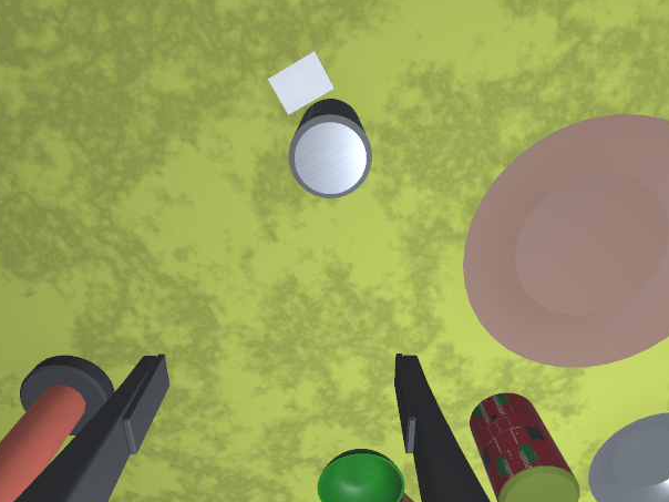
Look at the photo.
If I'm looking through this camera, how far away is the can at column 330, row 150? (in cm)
30.3
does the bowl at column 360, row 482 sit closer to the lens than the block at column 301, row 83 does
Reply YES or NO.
NO.
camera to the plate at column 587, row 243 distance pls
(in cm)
46.6
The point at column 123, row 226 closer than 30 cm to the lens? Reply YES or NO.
NO.
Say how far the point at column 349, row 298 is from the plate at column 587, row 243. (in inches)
9.3
